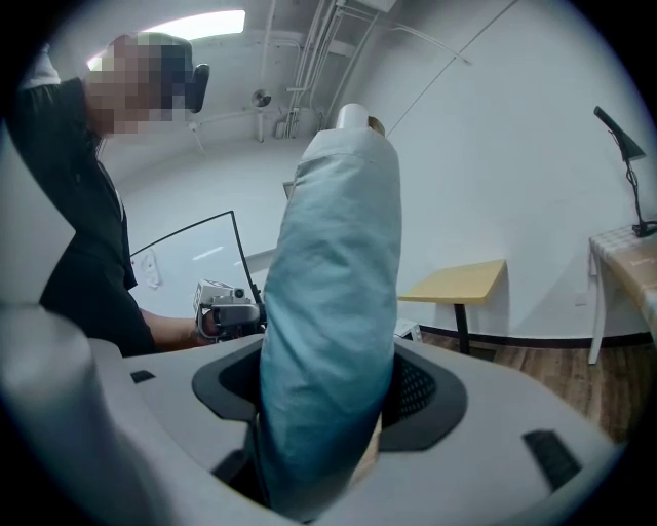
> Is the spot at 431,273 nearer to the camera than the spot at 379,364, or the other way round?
The spot at 379,364.
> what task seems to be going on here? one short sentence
A person in dark clothes seems to be working with a handheld device near the fabric-covered object, but the exact task isn't clear.
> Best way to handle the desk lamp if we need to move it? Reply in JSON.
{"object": "desk lamp", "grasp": "hold near the base", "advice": "move slowly, keep it upright and watch for a cord", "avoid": "pulling on the lamp head"}
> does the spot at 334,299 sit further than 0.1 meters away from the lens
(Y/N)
N.
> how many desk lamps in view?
Just one
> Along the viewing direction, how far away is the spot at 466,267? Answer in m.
0.968 meters.
